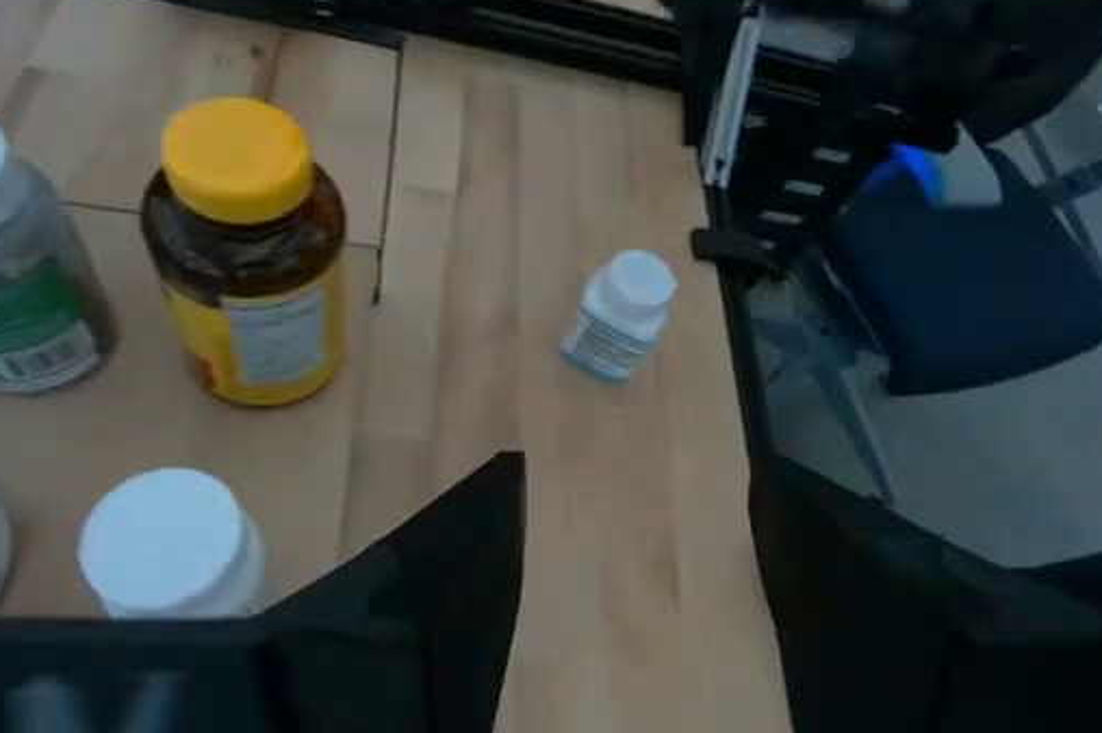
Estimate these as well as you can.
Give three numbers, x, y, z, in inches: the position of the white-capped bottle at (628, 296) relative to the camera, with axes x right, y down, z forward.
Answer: 1.0, -1.5, 14.9
